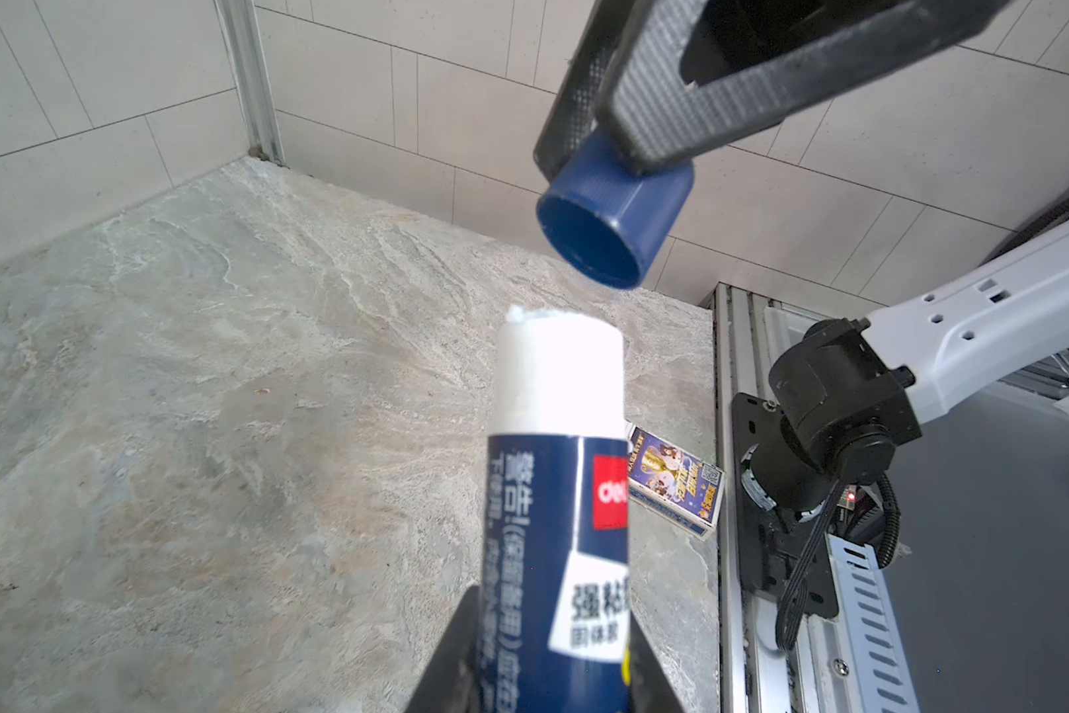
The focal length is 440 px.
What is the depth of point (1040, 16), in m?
0.412
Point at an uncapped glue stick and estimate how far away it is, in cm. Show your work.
Pixel: (555, 518)
Opposite edges: (485, 517), (627, 519)
Span in the image = √((627 − 485)² + (519 − 517)²) = 142 px
Physical span ≈ 2.3 cm
Distance from the camera = focal length × physical span ÷ span in the image = 440 × 2.3 ÷ 142 = 7.1 cm
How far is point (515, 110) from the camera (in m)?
0.590
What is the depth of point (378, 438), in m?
0.377
